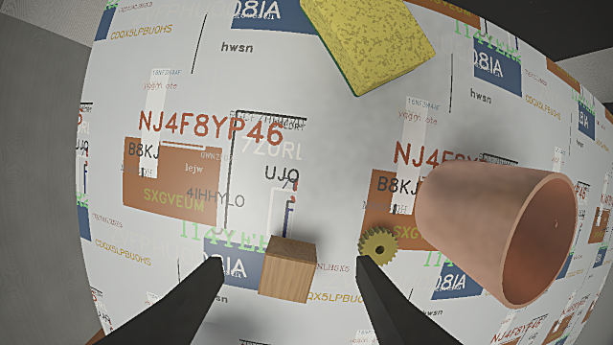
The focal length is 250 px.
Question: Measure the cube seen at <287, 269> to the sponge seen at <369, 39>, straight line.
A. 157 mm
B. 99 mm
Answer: A

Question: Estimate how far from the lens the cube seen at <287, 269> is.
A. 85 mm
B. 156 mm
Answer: B

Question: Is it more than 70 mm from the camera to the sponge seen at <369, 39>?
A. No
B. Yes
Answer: B

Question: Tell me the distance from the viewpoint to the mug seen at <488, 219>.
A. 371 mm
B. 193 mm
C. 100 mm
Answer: C

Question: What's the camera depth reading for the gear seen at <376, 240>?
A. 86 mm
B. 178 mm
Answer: B

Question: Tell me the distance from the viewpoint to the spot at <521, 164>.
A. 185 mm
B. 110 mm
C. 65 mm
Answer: A

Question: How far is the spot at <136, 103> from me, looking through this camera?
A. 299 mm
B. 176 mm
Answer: B

